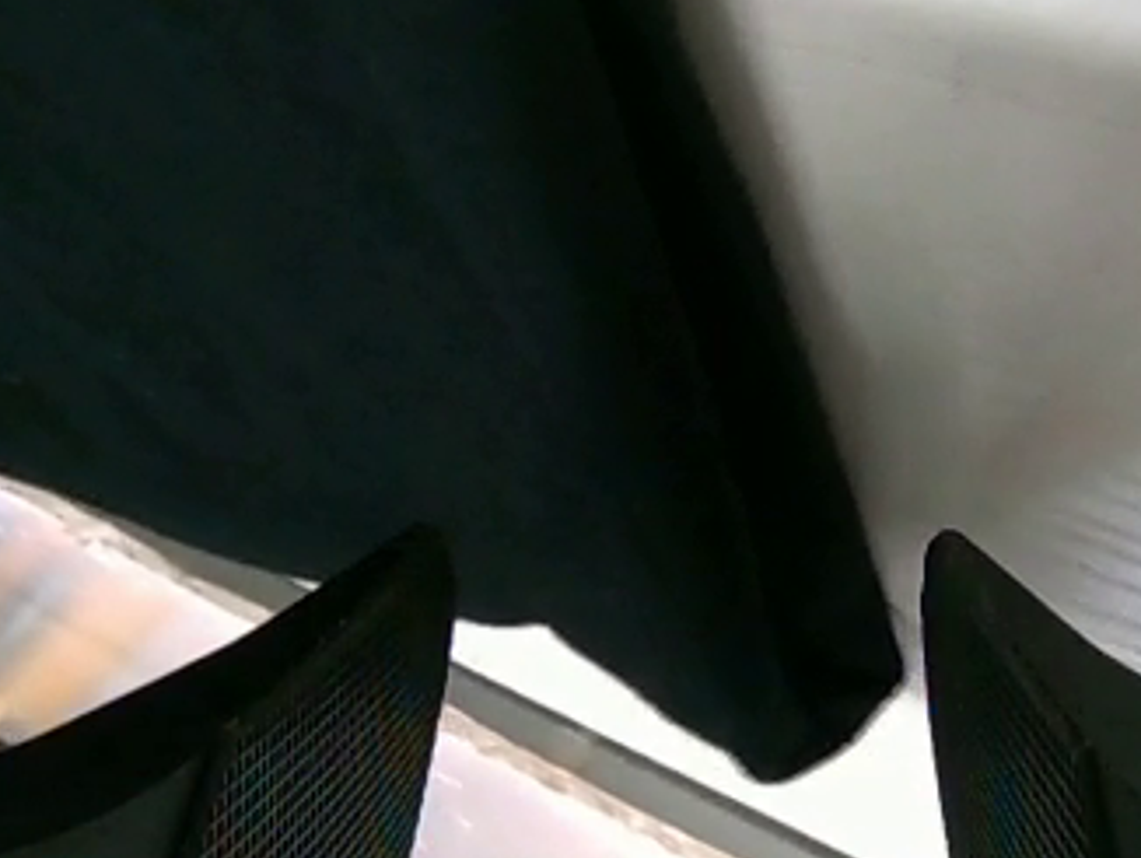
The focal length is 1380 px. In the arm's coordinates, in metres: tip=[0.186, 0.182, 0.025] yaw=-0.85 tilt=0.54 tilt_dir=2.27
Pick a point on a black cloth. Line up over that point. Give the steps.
Black cloth: at (162, 89)
Where the gripper would land: (714, 512)
Gap right in the image ~ -0.077 m
Gap up in the image ~ 0.026 m
Image right, in the arm's axes = (cos(yaw), sin(yaw)) = (cos(-0.85), sin(-0.85)) = (0.660, -0.751)
Image up, in the arm's axes = (-sin(yaw), cos(yaw)) = (0.751, 0.660)
Move = gap right * image right + gap up * image up = -0.077 * (0.660, -0.751) + 0.026 * (0.751, 0.660) = (-0.031, 0.075) m
Goal = tip + move = (0.186, 0.182) + (-0.031, 0.075) = (0.155, 0.257) m
Distance to move = sqrt((-0.031)**2 + 0.075**2) = 0.081 m
Already lined up (within 0.02 m)? 0.081 >= 0.02, so no
